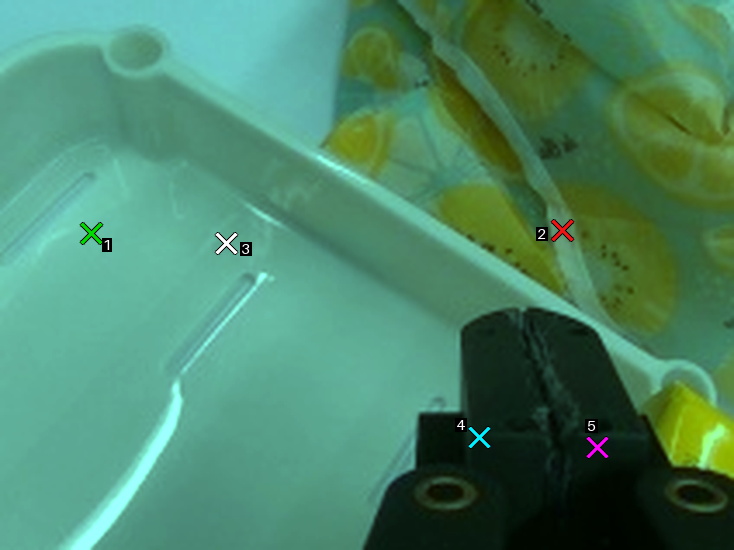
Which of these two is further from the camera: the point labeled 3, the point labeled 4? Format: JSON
{"value": "point labeled 3"}
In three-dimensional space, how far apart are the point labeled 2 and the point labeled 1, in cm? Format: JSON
{"value_cm": 12.9}
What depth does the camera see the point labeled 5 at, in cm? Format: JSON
{"value_cm": 8.1}
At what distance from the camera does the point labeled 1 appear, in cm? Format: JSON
{"value_cm": 21.9}
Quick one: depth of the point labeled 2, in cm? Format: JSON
{"value_cm": 19.5}
